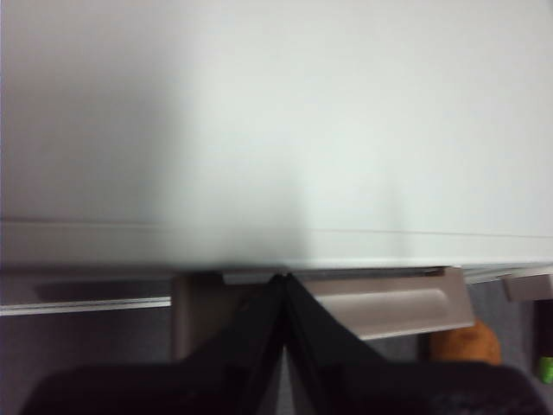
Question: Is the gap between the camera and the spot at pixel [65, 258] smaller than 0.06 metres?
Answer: no

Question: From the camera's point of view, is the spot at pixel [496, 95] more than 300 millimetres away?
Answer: no

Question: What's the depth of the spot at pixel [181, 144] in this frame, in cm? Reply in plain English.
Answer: The distance from the camera to the spot at pixel [181, 144] is 12.2 centimetres.

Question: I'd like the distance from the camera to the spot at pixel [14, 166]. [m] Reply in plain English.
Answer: The spot at pixel [14, 166] has a depth from the camera of 0.101 metres.

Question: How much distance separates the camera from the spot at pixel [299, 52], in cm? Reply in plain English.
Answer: Measured from the camera, the spot at pixel [299, 52] is 15.2 centimetres away.

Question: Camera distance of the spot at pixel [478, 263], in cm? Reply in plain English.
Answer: The distance from the camera to the spot at pixel [478, 263] is 17.5 centimetres.

